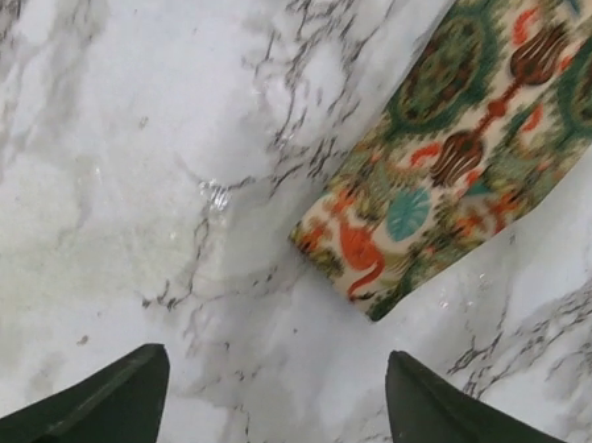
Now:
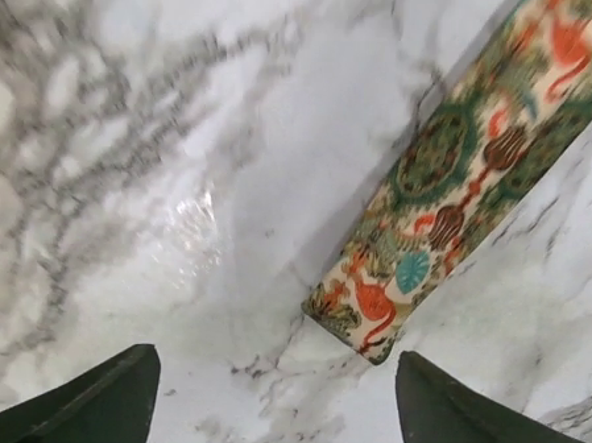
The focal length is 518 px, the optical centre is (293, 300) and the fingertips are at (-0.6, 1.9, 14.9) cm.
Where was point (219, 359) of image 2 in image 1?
[126, 291]
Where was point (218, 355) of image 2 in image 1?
[123, 287]
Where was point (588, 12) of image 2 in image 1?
out of view
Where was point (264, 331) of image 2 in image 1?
[167, 248]
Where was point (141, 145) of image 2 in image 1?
out of view
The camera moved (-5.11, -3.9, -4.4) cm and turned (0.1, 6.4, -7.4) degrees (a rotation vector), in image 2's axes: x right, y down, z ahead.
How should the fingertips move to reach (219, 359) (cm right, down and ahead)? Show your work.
Match in image 1: (126, 291)
Lens distortion: small
With the camera's turn undone = (126, 291) rotated by (-0.1, -6.4, 7.4) degrees = (62, 265)
Disparity in x = 62 − 219 = -157 px
Pixels from centre = 62 − 293 = -231 px
Depth = (focal length × move right − pixels from centre × move ahead) / disparity = (518 × (-5.11) − (-231) × (-4.4)) / (-157) = (-2646.98 − 1016.4) / (-157) = -3663.38 / (-157) = 23.3 cm
Right of the camera = (x − centre x) × depth / focal length = (219 − 293) × 23.3 / 518 = -3.3 cm
Down from the camera = (y − centre y) × depth / focal length = (359 − 300) × 23.3 / 518 = 2.7 cm
From the fingertips = (right, down, depth) − fingertips = (-3.3, 2.7, 23.3) − (-0.6, 1.9, 14.9) = (-2.7, 0.8, 8.4) cm
If I closed now, would that point be between the fingertips? no
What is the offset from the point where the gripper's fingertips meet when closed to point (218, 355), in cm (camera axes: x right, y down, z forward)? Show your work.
Match in image 1: (123, 287)
Lens distortion: small
With the camera's turn undone = (123, 287) rotated by (-0.1, -6.4, 7.4) degrees = (60, 261)
Disparity in x = 60 − 218 = -158 px
Pixels from centre = 60 − 293 = -233 px
Depth = (focal length × move right − pixels from centre × move ahead) / disparity = (518 × (-5.11) − (-233) × (-4.4)) / (-158) = (-2646.98 − 1025.2) / (-158) = -3672.18 / (-158) = 23.2 cm
Right of the camera = (x − centre x) × depth / focal length = (218 − 293) × 23.2 / 518 = -3.4 cm
Down from the camera = (y − centre y) × depth / focal length = (355 − 300) × 23.2 / 518 = 2.5 cm
From the fingertips = (right, down, depth) − fingertips = (-3.4, 2.5, 23.2) − (-0.6, 1.9, 14.9) = (-2.8, 0.6, 8.3) cm
If I closed now, would that point be between the fingertips? no
